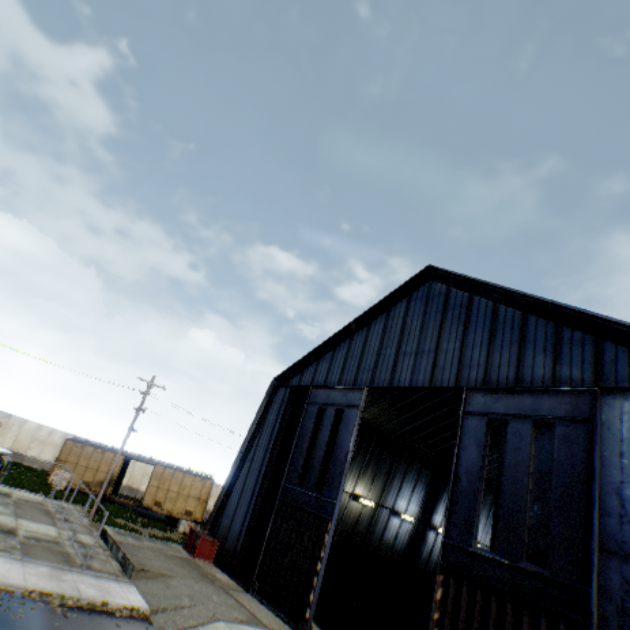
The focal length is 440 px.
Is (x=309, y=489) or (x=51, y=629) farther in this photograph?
(x=309, y=489)

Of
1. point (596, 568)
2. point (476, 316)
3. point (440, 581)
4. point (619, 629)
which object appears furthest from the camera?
point (476, 316)

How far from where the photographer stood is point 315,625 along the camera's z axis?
2073 cm

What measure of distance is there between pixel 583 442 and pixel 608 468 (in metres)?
0.88

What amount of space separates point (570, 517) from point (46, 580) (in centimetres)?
1728

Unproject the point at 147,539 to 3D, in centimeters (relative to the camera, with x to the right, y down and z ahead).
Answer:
(-958, 1270, 2508)

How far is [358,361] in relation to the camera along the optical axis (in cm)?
2398

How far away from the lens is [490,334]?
60.1ft

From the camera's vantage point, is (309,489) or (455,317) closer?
(455,317)

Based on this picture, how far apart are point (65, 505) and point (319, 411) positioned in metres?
18.3

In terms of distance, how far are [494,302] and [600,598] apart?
10.2 metres

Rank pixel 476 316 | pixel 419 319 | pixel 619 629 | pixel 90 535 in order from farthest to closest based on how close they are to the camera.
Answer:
pixel 90 535 > pixel 419 319 > pixel 476 316 > pixel 619 629

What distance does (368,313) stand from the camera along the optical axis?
24.9m

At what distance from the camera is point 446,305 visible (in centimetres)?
2084

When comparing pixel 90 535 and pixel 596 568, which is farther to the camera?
pixel 90 535

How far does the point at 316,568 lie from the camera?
19.7 metres

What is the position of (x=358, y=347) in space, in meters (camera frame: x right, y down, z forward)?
(2.34, 1.76, 24.50)

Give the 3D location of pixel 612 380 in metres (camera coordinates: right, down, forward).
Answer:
(9.08, 1.96, 14.20)

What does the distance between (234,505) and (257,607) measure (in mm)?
7359

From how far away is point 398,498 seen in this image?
3593 centimetres

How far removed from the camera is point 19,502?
24.7m

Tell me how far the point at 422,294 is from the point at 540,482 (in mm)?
10228

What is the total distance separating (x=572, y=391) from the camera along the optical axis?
14.8m
